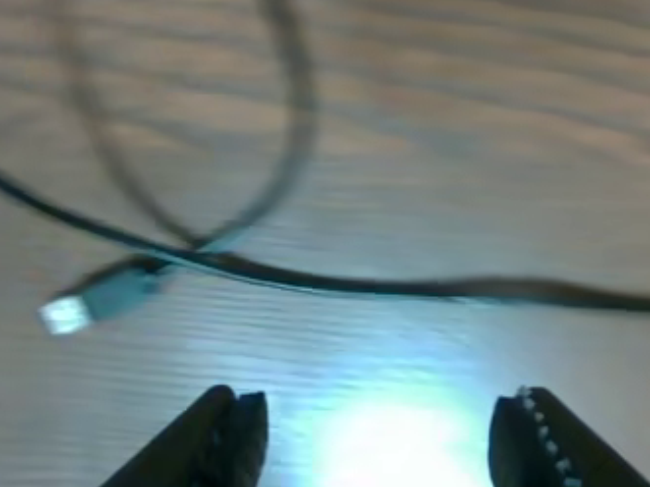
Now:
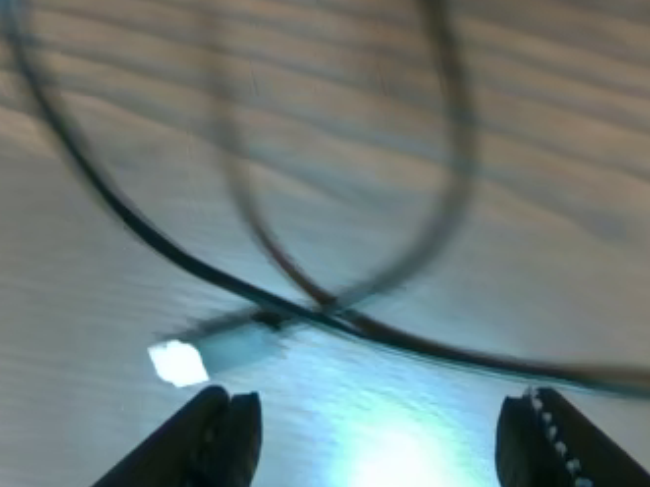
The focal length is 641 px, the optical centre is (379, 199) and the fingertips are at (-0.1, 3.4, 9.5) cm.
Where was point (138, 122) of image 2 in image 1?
[5, 96]
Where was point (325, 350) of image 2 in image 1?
[200, 290]
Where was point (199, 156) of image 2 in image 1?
[64, 120]
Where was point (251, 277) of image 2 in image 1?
[125, 227]
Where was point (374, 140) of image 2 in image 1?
[223, 88]
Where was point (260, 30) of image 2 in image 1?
out of view
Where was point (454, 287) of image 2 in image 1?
[313, 217]
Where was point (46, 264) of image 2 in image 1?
out of view
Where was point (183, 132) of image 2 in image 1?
[47, 101]
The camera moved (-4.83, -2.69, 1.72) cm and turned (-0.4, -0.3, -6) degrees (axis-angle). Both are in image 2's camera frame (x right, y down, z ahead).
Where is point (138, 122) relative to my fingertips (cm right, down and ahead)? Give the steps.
Match in image 1: (5, 96)
Lens distortion: small
With the camera's turn undone = (5, 96) rotated by (0.4, 0.3, 6) degrees = (22, 53)
Parallax in x = 22 − 138 = -116 px
Pixels from centre = 22 − 379 = -357 px
Depth = (focal length × move right − pixels from centre × move ahead) / parallax = (641 × (-4.83) − (-357) × 1.72) / (-116) = (-3096.03 − (-614.04)) / (-116) = -2481.99 / (-116) = 21.4 cm
Right of the camera = (x − centre x) × depth / focal length = (138 − 379) × 21.4 / 641 = -8.0 cm
Down from the camera = (y − centre y) × depth / focal length = (122 − 199) × 21.4 / 641 = -2.6 cm
From the fingertips = (right, down, depth) − fingertips = (-8.0, -2.6, 21.4) − (-0.1, 3.4, 9.5) = (-7.9, -6.0, 11.9) cm
If I closed now, would that point be between the fingertips? no
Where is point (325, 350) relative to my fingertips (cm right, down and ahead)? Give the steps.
Match in image 1: (200, 290)
Lens distortion: small
With the camera's turn undone = (200, 290) rotated by (0.4, 0.3, 6) degrees = (195, 266)
Parallax in x = 195 − 325 = -130 px
Pixels from centre = 195 − 379 = -184 px
Depth = (focal length × move right − pixels from centre × move ahead) / parallax = (641 × (-4.83) − (-184) × 1.72) / (-130) = (-3096.03 − (-316.48)) / (-130) = -2779.55 / (-130) = 21.4 cm
Right of the camera = (x − centre x) × depth / focal length = (325 − 379) × 21.4 / 641 = -1.8 cm
Down from the camera = (y − centre y) × depth / focal length = (350 − 199) × 21.4 / 641 = 5.0 cm
From the fingertips = (right, down, depth) − fingertips = (-1.8, 5.0, 21.4) − (-0.1, 3.4, 9.5) = (-1.7, 1.6, 11.9) cm
If I closed now, would that point be between the fingertips? no
